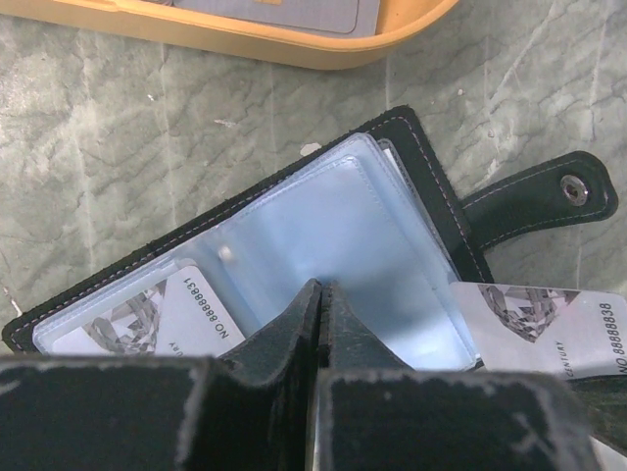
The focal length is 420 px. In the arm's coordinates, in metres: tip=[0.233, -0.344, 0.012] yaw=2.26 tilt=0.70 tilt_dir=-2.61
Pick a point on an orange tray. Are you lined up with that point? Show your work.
Orange tray: pixel (135, 19)
Spot straight below the gripper: (321, 282)
Error right in the image ≈ -0.051 m
Error up in the image ≈ 0.081 m
Image right, in the arm's axes = (cos(yaw), sin(yaw)) = (cos(2.26), sin(2.26)) = (-0.636, 0.772)
Image up, in the arm's axes = (-sin(yaw), cos(yaw)) = (-0.772, -0.636)
Move = error right × image right + error up × image up = -0.051 × (-0.636, 0.772) + 0.081 × (-0.772, -0.636) = (-0.030, -0.091) m
Target = tip + move = (0.233, -0.344) + (-0.030, -0.091) = (0.203, -0.435) m
Distance to move = √((-0.030)² + (-0.091)²) = 0.096 m
Lined up (within 0.02 m)? 0.096 ≥ 0.02, so no
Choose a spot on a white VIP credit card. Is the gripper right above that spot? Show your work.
White VIP credit card: pixel (559, 333)
Spot straight below the gripper: (321, 282)
Error right in the image ≈ 0.066 m
Error up in the image ≈ -0.004 m
Image right, in the arm's axes = (cos(yaw), sin(yaw)) = (cos(2.26), sin(2.26)) = (-0.636, 0.772)
Image up, in the arm's axes = (-sin(yaw), cos(yaw)) = (-0.772, -0.636)
Move = error right × image right + error up × image up = 0.066 × (-0.636, 0.772) + (-0.004) × (-0.772, -0.636) = (-0.039, 0.053) m
Target = tip + move = (0.233, -0.344) + (-0.039, 0.053) = (0.194, -0.291) m
Distance to move = √((-0.039)² + 0.053²) = 0.066 m
Lined up (within 0.02 m)? 0.066 ≥ 0.02, so no
